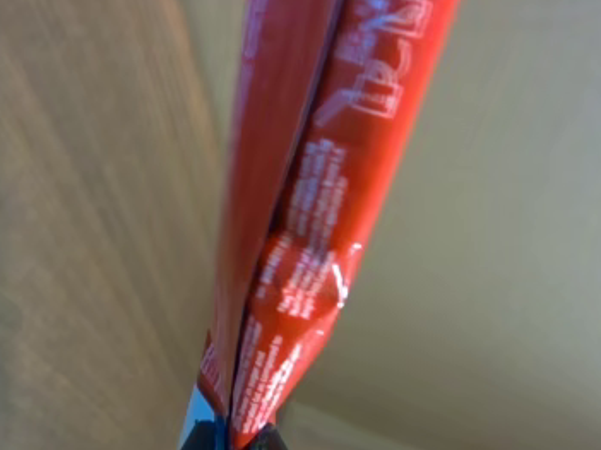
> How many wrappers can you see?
There is one wrapper in view.
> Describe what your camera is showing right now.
A shiny red wrapper with white printing hangs close to the camera, its lower end at the dark gripper tips, against a blurry brown and beige background.
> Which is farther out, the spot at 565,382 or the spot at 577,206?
the spot at 565,382
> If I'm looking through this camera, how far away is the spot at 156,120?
about 0.269 meters
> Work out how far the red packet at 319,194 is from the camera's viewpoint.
about 0.074 meters
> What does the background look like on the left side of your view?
It is a blurry brown surface that looks like wood.
